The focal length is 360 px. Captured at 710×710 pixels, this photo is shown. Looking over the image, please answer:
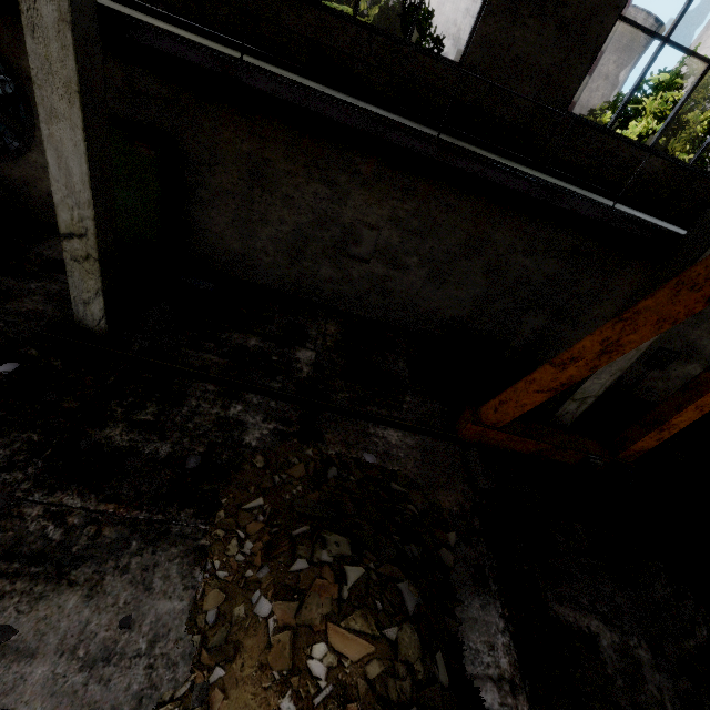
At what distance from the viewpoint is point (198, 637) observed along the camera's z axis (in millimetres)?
3201

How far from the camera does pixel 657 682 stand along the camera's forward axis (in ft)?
13.7

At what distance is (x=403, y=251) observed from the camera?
7.72 m

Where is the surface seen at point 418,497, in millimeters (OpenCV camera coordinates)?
(917, 2049, 5102)

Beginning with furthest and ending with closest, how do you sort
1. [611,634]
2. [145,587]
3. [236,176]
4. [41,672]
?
1. [236,176]
2. [611,634]
3. [145,587]
4. [41,672]

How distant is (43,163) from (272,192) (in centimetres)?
441

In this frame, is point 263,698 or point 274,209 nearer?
point 263,698

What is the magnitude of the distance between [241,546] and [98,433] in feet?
7.49

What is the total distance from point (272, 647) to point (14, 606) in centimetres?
220

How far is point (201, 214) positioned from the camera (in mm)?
7371

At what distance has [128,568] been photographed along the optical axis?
344 centimetres

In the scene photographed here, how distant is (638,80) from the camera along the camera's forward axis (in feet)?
19.5

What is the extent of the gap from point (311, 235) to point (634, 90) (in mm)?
6190

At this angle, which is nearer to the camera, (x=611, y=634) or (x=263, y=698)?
(x=263, y=698)

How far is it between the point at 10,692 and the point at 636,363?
40.1 ft

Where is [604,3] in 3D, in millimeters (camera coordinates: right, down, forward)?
(3763, -5305, 5363)

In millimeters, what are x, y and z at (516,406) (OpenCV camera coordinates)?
(2451, 783, 5391)

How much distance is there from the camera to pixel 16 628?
9.53 feet

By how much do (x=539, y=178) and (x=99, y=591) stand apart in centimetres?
659

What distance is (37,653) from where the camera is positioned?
112 inches

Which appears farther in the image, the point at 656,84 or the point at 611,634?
the point at 656,84

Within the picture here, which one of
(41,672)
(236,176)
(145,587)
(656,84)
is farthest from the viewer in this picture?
(656,84)

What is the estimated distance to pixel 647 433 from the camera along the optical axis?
5656mm
